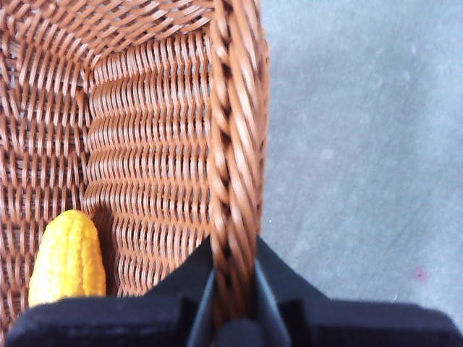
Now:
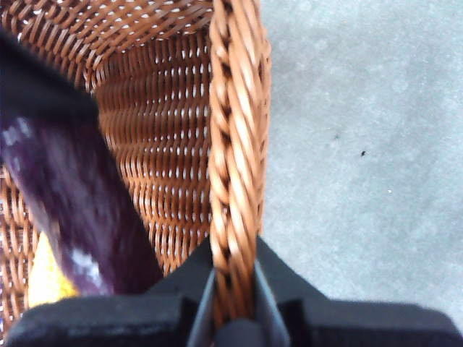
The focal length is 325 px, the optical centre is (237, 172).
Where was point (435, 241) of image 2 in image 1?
[309, 255]
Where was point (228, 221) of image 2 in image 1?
moved
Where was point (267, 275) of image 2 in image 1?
on the gripper
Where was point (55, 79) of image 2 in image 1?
moved
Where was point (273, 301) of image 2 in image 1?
on the gripper
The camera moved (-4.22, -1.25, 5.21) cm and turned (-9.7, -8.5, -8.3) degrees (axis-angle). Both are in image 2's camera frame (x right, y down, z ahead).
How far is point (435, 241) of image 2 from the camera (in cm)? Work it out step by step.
In image 1: (309, 255)
Lens distortion: small
Corrected for the turn = (309, 255) rotated by (9.7, 8.5, 8.3) degrees = (349, 214)
Shift in x = 349 − 435 = -86 px
Pixels from centre = 349 − 237 = 112 px
Depth = (focal length × move right − pixels from centre × move ahead) / shift = (325 × (-4.22) − 112 × 5.21) / (-86) = (-1371.5 − 583.52) / (-86) = -1955.02 / (-86) = 22.7 cm
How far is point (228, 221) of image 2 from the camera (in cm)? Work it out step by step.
In image 1: it moved, so can't triangulate
Depth ≈ 9.7 cm
